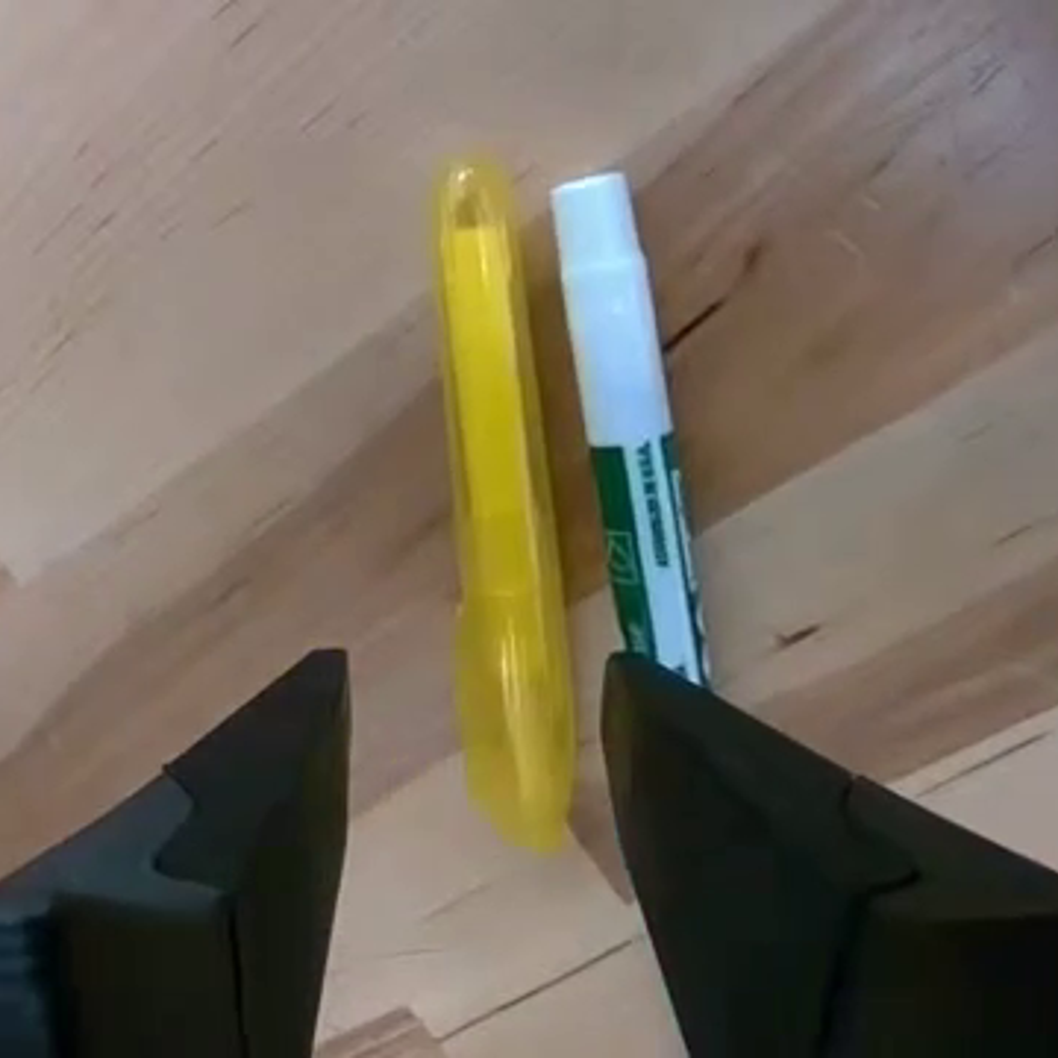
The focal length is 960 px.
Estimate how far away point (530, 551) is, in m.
0.12
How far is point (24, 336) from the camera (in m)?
0.13
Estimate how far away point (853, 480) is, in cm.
11.8
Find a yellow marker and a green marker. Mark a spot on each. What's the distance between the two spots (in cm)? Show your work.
Yellow marker: at (506, 530), depth ≈ 11.7 cm
Green marker: at (633, 474), depth ≈ 11.2 cm
Gap across the image ≈ 1.6 cm
Depth gap = 11.7 − 11.2 = 0.5 cm
Total distance = √(gap across the image² + depth gap²) = √(1.6² + 0.5²) = 1.7 cm
